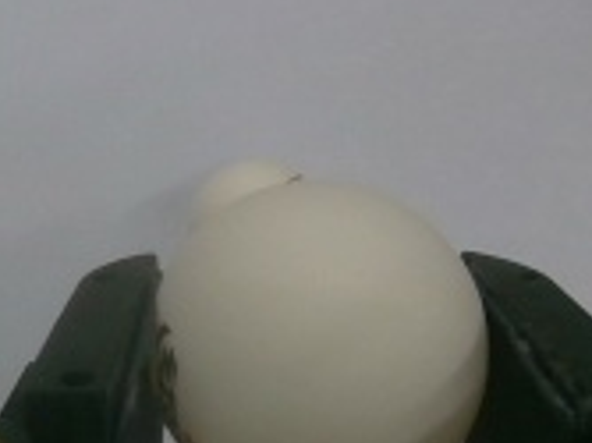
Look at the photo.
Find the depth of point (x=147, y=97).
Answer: About 27.2 centimetres from the camera.
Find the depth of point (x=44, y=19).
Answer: About 28.4 centimetres from the camera.
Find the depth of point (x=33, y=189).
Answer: About 23.8 centimetres from the camera.
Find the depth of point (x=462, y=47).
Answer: About 32.7 centimetres from the camera.
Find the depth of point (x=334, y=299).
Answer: About 7.0 centimetres from the camera.
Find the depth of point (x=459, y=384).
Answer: About 7.4 centimetres from the camera.
